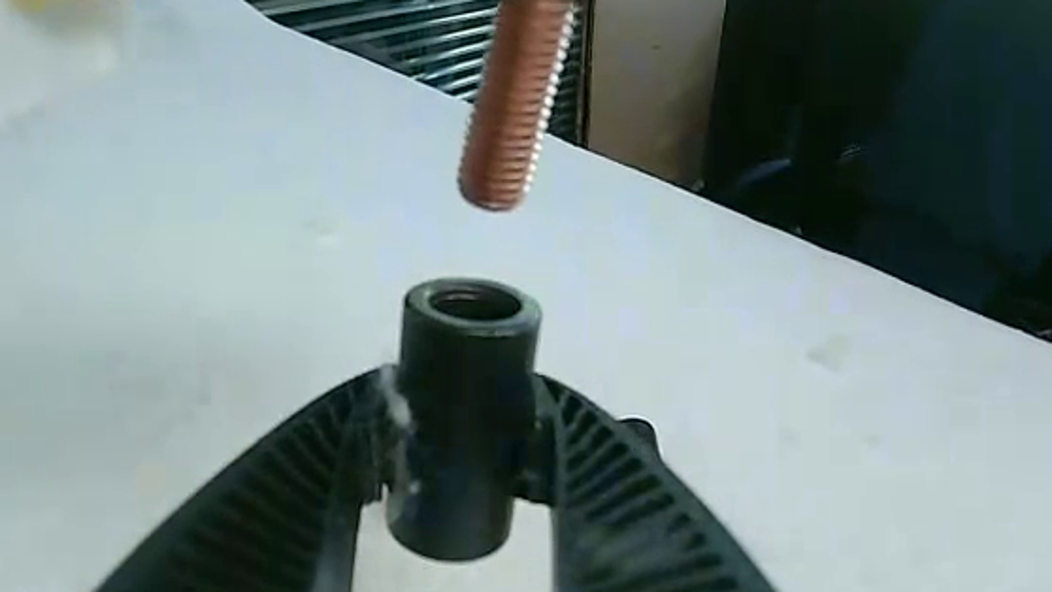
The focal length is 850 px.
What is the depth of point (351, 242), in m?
0.395
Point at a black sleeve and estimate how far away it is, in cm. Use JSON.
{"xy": [466, 389], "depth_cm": 12.1}
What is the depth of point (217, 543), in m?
0.093
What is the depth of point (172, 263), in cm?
36.7
